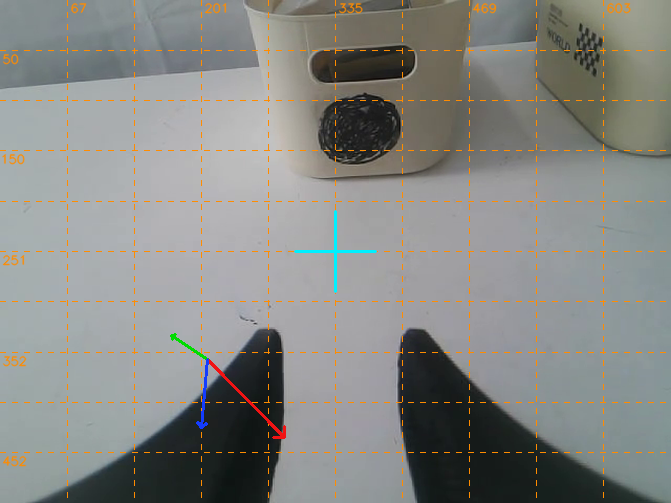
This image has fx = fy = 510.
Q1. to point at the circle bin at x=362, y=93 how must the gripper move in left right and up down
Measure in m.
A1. Right 0.02 meters and up 0.03 meters

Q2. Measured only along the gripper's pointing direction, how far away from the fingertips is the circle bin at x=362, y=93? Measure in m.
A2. 0.27 meters

